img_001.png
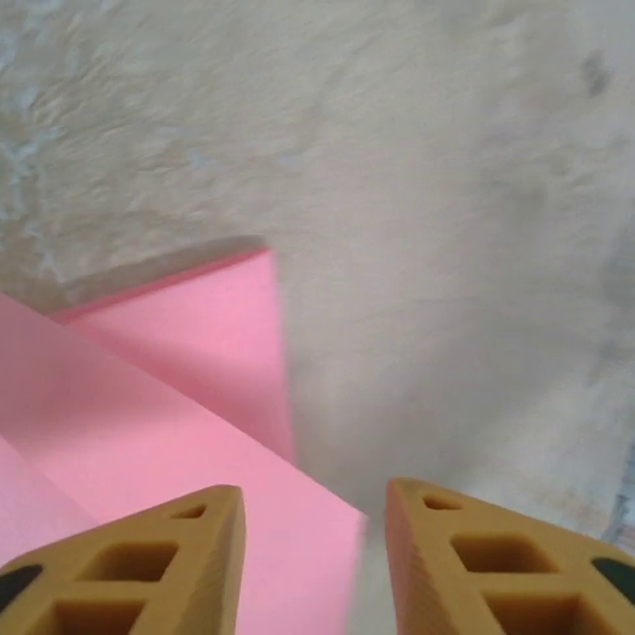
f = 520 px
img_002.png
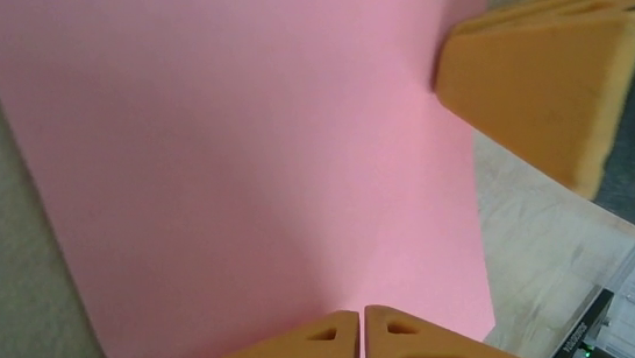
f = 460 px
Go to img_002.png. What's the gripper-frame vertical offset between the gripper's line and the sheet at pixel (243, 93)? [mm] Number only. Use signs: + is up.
51
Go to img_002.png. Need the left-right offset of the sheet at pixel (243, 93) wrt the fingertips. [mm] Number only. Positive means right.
-18
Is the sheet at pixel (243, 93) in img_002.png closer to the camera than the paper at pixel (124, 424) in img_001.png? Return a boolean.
True
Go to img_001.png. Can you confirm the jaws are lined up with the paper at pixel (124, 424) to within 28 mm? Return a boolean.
False
